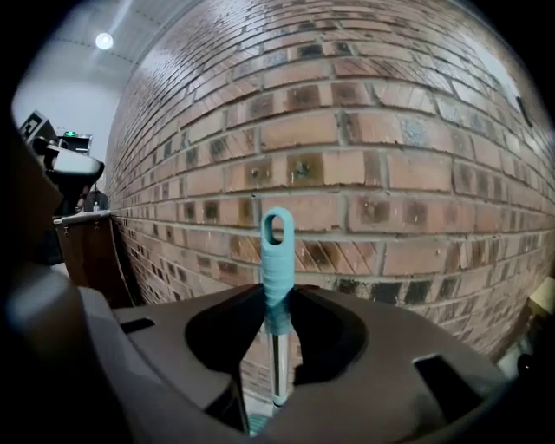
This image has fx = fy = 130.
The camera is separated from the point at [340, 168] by 154 millimetres.
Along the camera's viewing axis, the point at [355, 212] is 155 millimetres out.
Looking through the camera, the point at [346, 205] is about 157 millimetres away.
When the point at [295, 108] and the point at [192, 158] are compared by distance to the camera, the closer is the point at [295, 108].
